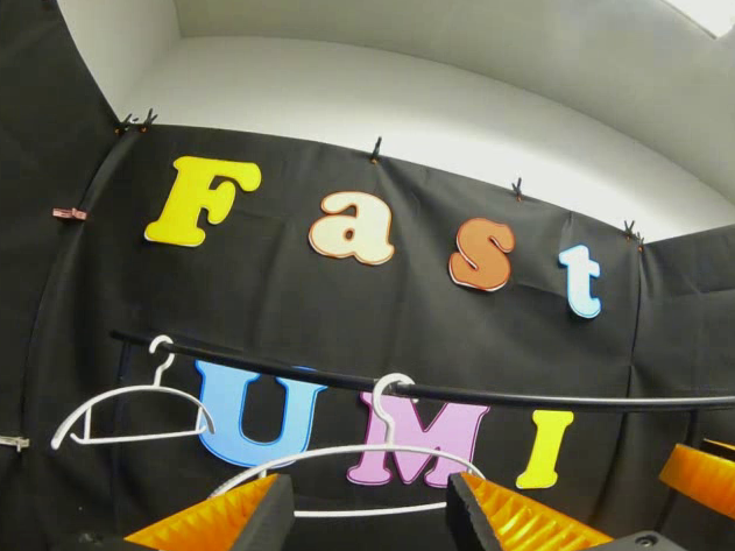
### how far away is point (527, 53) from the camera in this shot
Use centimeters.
163.3 cm

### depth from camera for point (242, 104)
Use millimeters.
1613 mm

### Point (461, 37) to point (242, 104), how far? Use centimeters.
128.6 cm

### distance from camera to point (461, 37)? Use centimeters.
168.2 cm

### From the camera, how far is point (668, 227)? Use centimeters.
160.2 cm

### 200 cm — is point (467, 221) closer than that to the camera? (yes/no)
yes

